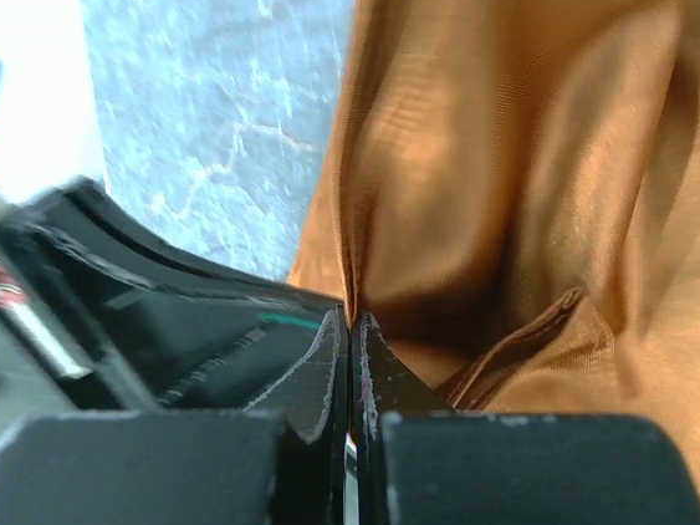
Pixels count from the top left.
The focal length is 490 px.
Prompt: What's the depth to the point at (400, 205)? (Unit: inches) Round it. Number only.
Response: 7

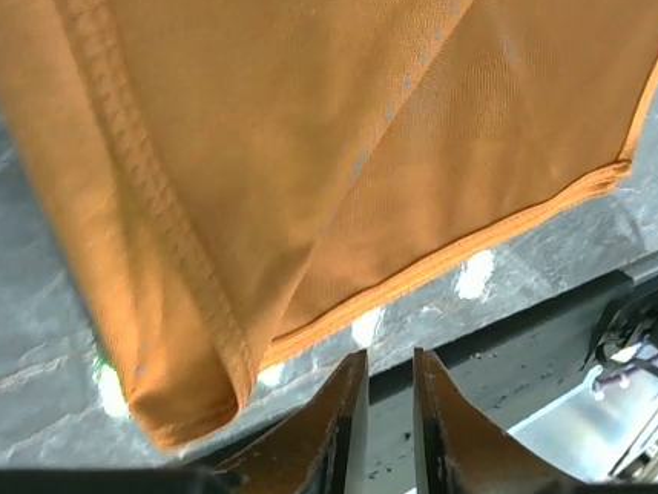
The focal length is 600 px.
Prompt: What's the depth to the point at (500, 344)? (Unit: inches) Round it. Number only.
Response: 13

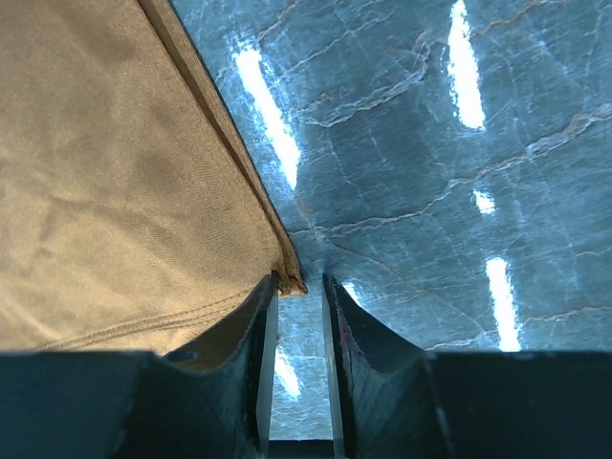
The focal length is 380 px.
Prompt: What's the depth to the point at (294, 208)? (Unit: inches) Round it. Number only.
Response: 5

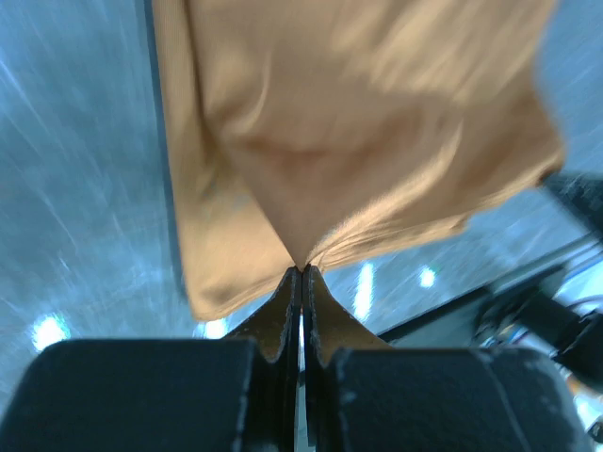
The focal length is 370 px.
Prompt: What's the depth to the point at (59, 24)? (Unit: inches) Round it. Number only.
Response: 5

